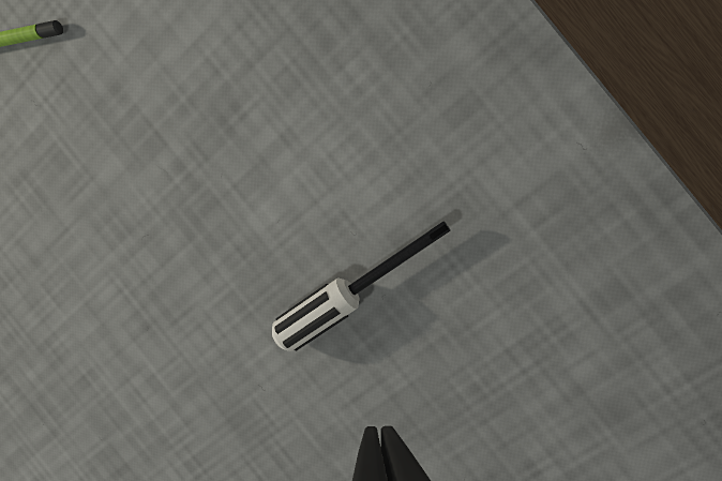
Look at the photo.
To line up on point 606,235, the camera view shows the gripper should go up.
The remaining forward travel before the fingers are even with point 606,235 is five inches.
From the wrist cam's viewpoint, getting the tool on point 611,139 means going up.
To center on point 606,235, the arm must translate right.
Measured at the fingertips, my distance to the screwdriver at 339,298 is five inches.
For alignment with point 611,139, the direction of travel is right.
